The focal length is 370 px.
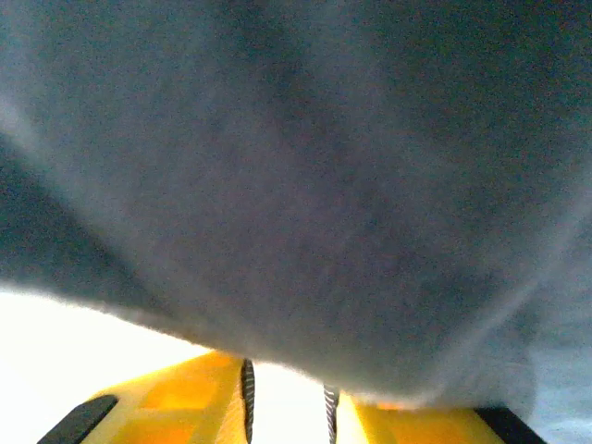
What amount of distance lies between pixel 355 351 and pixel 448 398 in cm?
1.7

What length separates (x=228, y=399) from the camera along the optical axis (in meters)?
0.063

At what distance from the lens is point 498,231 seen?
6.8 centimetres

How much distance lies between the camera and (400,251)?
0.210 feet

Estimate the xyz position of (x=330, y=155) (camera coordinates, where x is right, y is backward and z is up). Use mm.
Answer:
(7, -60, 11)

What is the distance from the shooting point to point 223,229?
6.2cm

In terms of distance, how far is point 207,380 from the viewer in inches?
2.81

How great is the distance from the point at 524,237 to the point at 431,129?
0.029m

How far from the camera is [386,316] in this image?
0.066 meters

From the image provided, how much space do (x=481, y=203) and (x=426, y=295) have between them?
1.9cm

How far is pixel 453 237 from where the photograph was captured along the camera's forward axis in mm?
65

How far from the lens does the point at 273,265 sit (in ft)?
0.210

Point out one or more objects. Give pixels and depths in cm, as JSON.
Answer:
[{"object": "blue-grey cloth", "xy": [296, 185], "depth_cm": 6.0}]

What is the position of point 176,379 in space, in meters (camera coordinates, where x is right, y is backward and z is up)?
(-0.022, -0.071, -0.030)

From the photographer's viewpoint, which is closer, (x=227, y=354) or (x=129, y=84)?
(x=129, y=84)

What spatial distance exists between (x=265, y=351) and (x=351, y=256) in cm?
2.6
